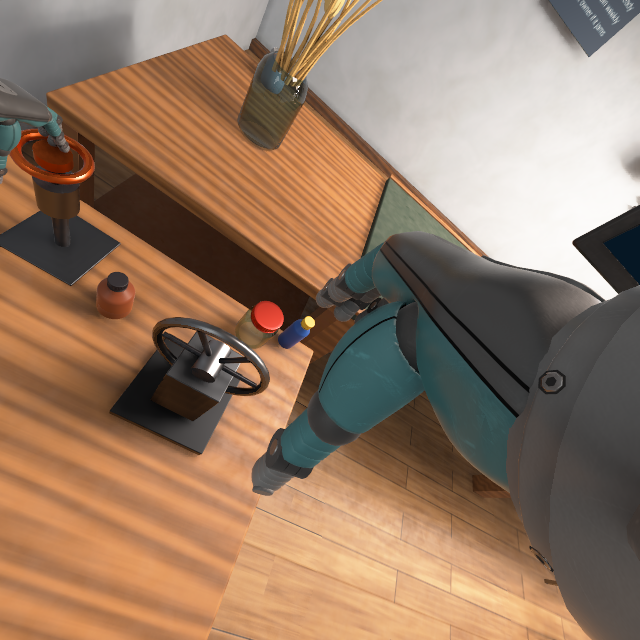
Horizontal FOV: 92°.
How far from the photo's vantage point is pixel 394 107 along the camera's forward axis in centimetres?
309.2

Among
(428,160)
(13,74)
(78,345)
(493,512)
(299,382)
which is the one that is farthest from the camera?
(428,160)

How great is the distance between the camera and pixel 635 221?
3.869 feet

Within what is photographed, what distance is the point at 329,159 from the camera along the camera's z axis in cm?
152.2

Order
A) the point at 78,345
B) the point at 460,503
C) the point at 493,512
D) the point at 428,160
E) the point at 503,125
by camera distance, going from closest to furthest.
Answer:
the point at 78,345, the point at 460,503, the point at 493,512, the point at 503,125, the point at 428,160

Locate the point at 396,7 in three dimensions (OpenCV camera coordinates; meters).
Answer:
(0.636, -2.597, 2.580)

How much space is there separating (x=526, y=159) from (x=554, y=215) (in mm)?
749

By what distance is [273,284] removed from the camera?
159.5 centimetres

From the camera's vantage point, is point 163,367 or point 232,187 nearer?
point 163,367

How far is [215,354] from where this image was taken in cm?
52.7

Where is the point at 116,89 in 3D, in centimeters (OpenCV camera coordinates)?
(-63.9, -72.4, 97.5)

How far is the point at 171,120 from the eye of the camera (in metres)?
1.049

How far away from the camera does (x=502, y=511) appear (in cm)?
221.4

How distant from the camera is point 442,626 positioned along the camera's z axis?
159.4 cm

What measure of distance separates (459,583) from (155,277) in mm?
2230

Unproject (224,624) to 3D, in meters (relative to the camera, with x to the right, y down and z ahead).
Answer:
(-0.348, 1.110, 1.132)

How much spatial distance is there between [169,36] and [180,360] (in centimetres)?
235.8

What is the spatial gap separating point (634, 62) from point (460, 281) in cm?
393.7

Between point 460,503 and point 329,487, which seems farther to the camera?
point 460,503

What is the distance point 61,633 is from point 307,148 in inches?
64.82

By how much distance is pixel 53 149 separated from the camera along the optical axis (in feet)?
1.706

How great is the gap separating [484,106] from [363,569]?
12.214ft

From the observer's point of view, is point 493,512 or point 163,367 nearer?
point 163,367
